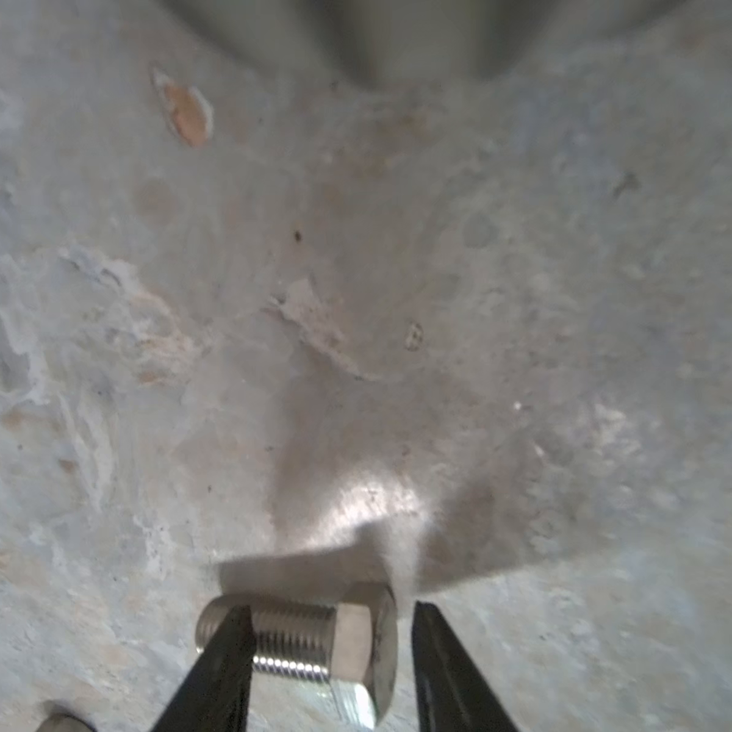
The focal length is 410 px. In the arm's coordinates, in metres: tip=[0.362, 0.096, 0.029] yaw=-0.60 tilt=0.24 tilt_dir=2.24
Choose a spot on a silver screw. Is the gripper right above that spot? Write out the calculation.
Silver screw: pixel (318, 644)
Where the gripper would land: (333, 607)
Gap right in the picture ~ -0.002 m
Gap up in the picture ~ -0.008 m
Picture right, in the arm's axes = (cos(yaw), sin(yaw)) = (cos(-0.60), sin(-0.60)) = (0.825, -0.565)
Picture up, in the arm's axes = (-sin(yaw), cos(yaw)) = (0.565, 0.825)
Move = gap right * picture right + gap up * picture up = -0.002 * (0.825, -0.565) + (-0.008) * (0.565, 0.825) = (-0.006, -0.005) m
Target = tip + move = (0.362, 0.096) + (-0.006, -0.005) = (0.356, 0.091) m
Length of the move = sqrt((-0.006)**2 + (-0.005)**2) = 0.008 m
Lined up (within 0.02 m)? 0.008 < 0.02, so yes
